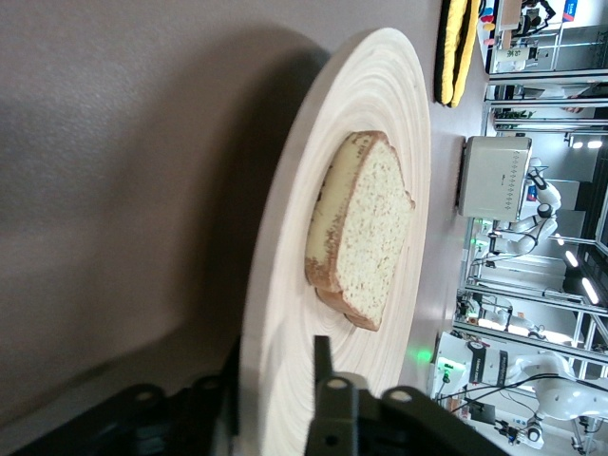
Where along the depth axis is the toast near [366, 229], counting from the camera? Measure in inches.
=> About 9 inches.
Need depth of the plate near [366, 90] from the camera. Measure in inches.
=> 8 inches or so.
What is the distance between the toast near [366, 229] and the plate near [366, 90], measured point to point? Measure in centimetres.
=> Estimated: 8 centimetres.
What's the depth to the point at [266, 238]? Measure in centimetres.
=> About 12 centimetres from the camera.
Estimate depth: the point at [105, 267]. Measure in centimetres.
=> Around 12 centimetres.
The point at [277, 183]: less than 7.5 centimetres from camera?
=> No.
